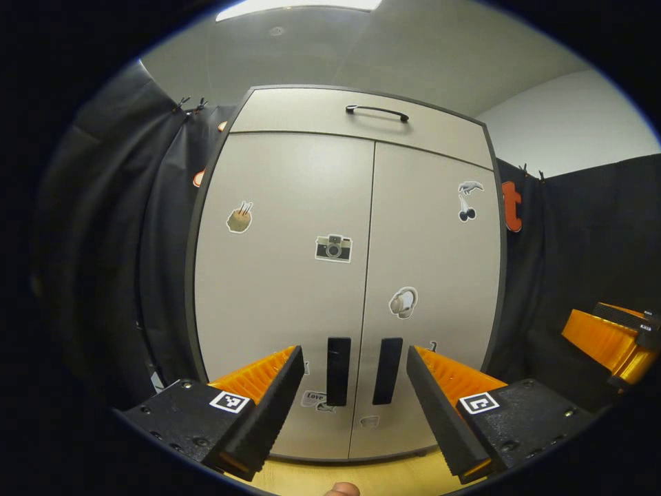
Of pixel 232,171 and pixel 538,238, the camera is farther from pixel 538,238.
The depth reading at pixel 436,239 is 11.2 inches.
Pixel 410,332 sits 10.7 inches from the camera.
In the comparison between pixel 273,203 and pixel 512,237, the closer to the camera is pixel 273,203.
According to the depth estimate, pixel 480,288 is 11.0 inches from the camera.
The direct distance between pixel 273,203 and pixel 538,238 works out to 48.6 inches.
